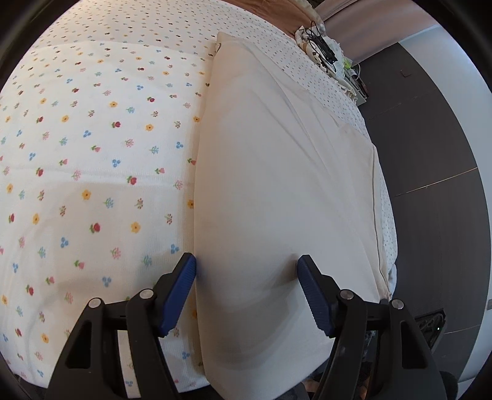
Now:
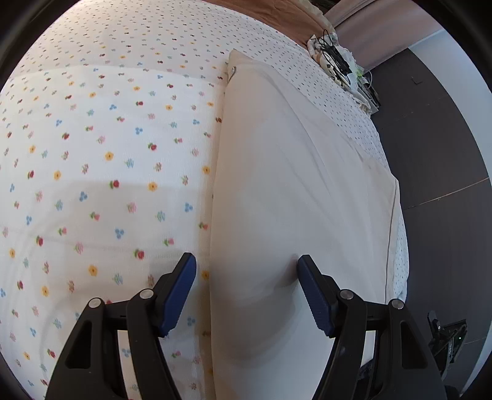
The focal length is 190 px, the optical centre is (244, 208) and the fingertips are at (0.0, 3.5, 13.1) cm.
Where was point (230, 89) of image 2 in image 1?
[216, 59]
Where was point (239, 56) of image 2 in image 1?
[225, 36]
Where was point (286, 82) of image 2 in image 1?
[270, 61]
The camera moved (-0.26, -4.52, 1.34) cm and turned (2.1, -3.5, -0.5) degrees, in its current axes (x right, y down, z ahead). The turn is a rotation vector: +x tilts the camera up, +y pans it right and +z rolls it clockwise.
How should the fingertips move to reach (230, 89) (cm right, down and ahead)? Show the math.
Same point in image 1: (216, 59)
Lens distortion: too large to triangulate
Depth ≈ 17.5 cm
Right of the camera ≈ -1.6 cm
Down from the camera ≈ -12.9 cm
From the fingertips = (right, down, depth) - fingertips = (-1.6, -12.9, 17.5) - (0.0, 3.5, 13.1) = (-1.6, -16.4, 4.4) cm
Between the fingers? no
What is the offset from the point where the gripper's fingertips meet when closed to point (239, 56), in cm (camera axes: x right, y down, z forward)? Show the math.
Same point in image 1: (225, 36)
Lens distortion: too large to triangulate
Depth ≈ 20.0 cm
Right of the camera ≈ -0.7 cm
Down from the camera ≈ -21.0 cm
From the fingertips = (right, down, depth) - fingertips = (-0.7, -21.0, 20.0) - (0.0, 3.5, 13.1) = (-0.7, -24.5, 6.9) cm
Between the fingers? no
